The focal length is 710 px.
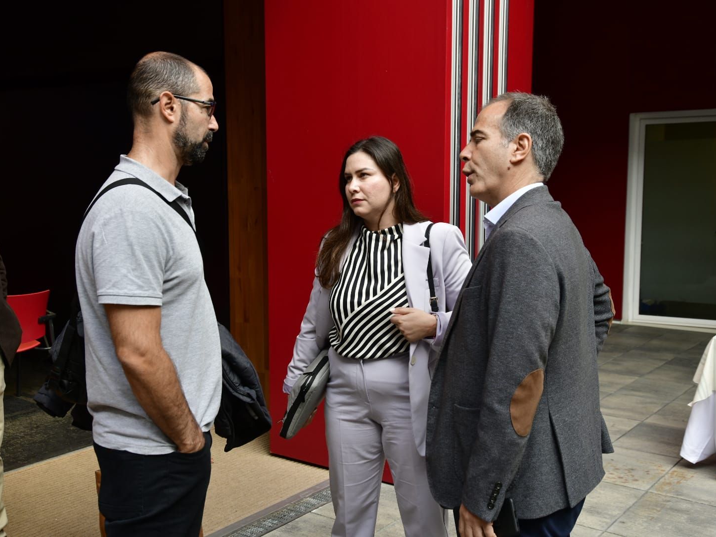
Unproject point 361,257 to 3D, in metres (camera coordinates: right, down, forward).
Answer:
(0.01, -0.04, 2.42)

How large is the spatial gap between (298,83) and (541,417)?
8.49 ft

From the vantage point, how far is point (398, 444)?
2310 millimetres

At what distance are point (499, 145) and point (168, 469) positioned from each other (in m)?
1.07

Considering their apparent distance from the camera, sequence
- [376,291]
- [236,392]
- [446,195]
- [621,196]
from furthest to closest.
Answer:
1. [621,196]
2. [446,195]
3. [376,291]
4. [236,392]

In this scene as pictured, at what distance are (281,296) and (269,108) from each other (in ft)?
3.30

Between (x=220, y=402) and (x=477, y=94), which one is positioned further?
(x=477, y=94)

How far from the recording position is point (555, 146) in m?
1.73

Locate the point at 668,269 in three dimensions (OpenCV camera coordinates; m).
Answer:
(3.73, 0.01, 8.56)

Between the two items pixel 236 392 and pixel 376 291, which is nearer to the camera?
pixel 236 392

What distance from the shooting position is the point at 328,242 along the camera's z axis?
2516mm

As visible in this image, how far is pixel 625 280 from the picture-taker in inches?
341

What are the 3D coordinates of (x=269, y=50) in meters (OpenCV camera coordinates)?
(-0.47, -1.15, 3.77)

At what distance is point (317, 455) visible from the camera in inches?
150

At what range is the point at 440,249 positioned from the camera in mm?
2411

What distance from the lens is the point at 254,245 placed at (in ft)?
14.6

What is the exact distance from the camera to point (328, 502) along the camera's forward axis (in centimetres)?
341

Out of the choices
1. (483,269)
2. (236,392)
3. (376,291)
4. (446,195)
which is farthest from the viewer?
(446,195)

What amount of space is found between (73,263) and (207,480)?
7297 millimetres

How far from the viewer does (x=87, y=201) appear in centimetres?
818

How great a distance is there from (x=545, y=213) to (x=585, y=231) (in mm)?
7751

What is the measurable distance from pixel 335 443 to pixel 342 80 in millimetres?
1905
